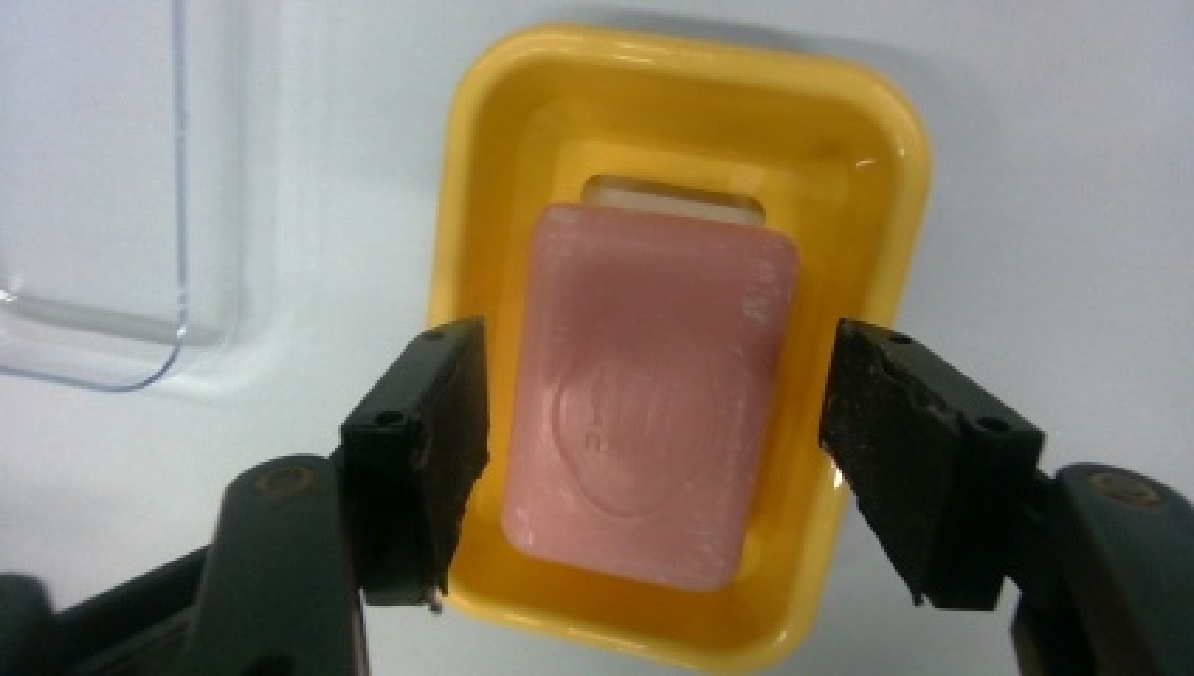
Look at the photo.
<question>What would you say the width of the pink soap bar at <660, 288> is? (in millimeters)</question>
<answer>About 50 mm.</answer>
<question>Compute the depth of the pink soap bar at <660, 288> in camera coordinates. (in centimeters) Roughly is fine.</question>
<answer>About 11 cm.</answer>
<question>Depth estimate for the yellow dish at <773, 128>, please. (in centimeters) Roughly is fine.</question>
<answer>About 13 cm.</answer>
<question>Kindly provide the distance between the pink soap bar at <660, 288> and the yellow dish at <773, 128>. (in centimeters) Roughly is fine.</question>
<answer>About 4 cm.</answer>
